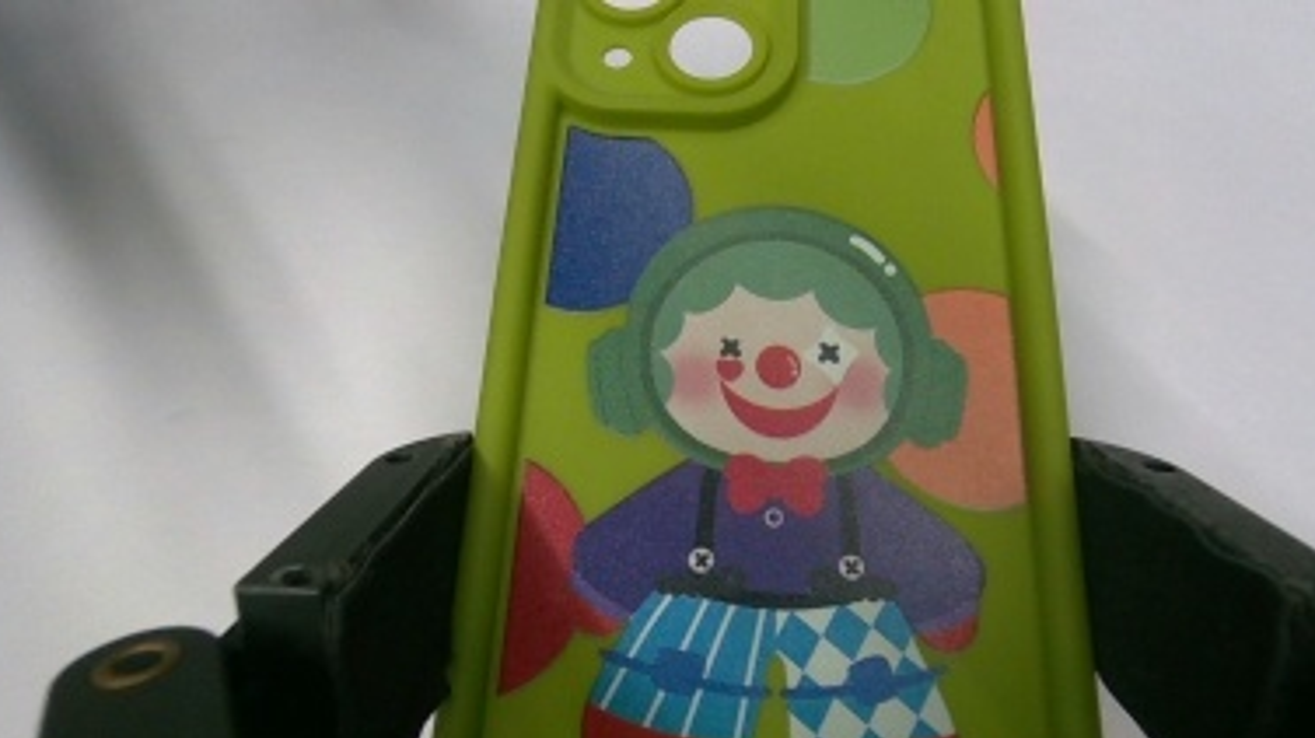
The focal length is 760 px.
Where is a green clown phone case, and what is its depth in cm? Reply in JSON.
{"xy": [774, 652], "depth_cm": 7.7}
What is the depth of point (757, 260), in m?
0.088
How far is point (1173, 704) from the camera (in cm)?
6.8
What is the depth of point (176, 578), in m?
0.152
